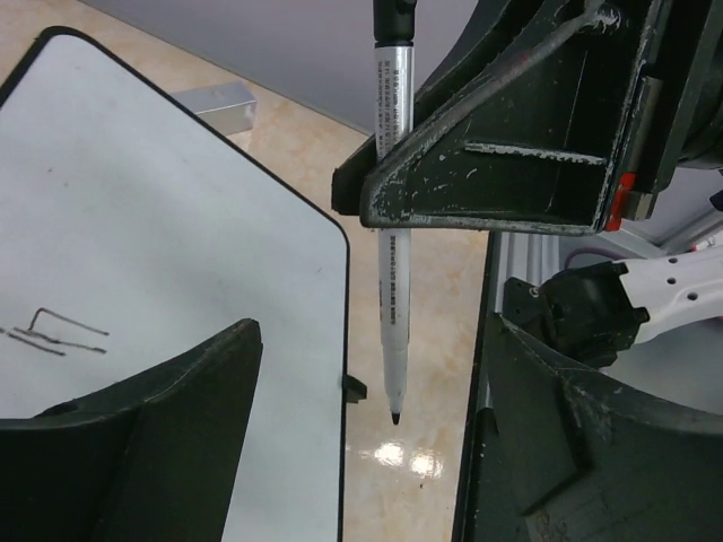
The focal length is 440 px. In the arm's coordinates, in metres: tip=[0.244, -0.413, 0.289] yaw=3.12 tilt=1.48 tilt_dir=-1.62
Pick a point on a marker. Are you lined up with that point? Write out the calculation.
Marker: at (390, 28)
Where the gripper would land if lowered vertically: (370, 328)
Offset right in the picture ≈ -0.019 m, after correcting for the viewing angle (in raw pixels, the point is right of the landing spot)
Offset up in the picture ≈ 0.044 m
Picture right, in the arm's axes = (cos(yaw), sin(yaw)) = (cos(3.12), sin(3.12)) = (-1.000, 0.022)
Picture up, in the arm's axes = (-sin(yaw), cos(yaw)) = (-0.022, -1.000)
Move = offset right × picture right + offset up × picture up = -0.019 × (-1.000, 0.022) + 0.044 × (-0.022, -1.000) = (0.018, -0.044) m
New position = tip + move = (0.244, -0.413) + (0.018, -0.044) = (0.262, -0.457) m
Length of the move = √(0.018² + (-0.044)²) = 0.048 m
Lined up (within 0.02 m)? 0.048 ≥ 0.02, so no
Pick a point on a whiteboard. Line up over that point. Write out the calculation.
Whiteboard: at (149, 237)
Where the gripper would land if lowered vertically: (370, 328)
Offset right in the picture ≈ -0.108 m
Offset up in the picture ≈ 0.101 m
Picture right, in the arm's axes = (cos(yaw), sin(yaw)) = (cos(3.12), sin(3.12)) = (-1.000, 0.022)
Picture up, in the arm's axes = (-sin(yaw), cos(yaw)) = (-0.022, -1.000)
Move = offset right × picture right + offset up × picture up = -0.108 × (-1.000, 0.022) + 0.101 × (-0.022, -1.000) = (0.106, -0.103) m
New position = tip + move = (0.244, -0.413) + (0.106, -0.103) = (0.350, -0.516) m
Length of the move = √(0.106² + (-0.103)²) = 0.148 m
Lined up already (within 0.02 m)? 0.148 ≥ 0.02, so no
